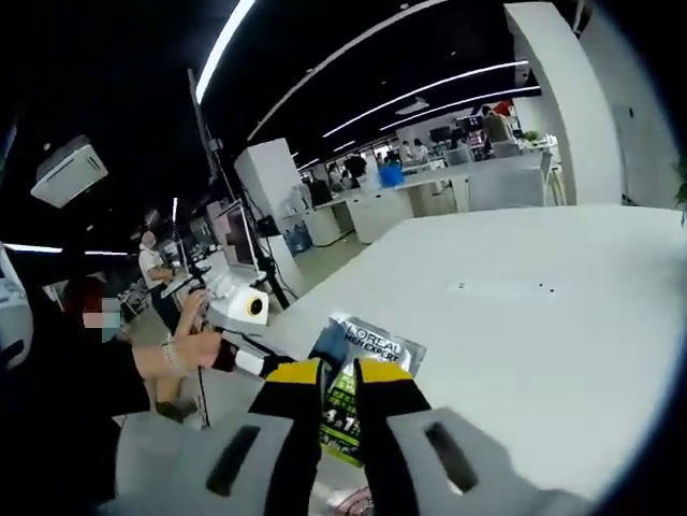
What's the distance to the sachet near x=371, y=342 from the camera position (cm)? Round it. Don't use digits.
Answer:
twenty-three centimetres
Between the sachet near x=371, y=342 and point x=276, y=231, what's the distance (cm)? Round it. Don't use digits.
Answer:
four hundred thirty-five centimetres
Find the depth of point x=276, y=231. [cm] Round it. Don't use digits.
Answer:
four hundred thirty-three centimetres
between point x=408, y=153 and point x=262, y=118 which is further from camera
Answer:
point x=408, y=153
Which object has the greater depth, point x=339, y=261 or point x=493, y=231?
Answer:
point x=339, y=261
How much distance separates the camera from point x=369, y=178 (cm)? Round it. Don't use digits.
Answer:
two hundred eighty-seven centimetres
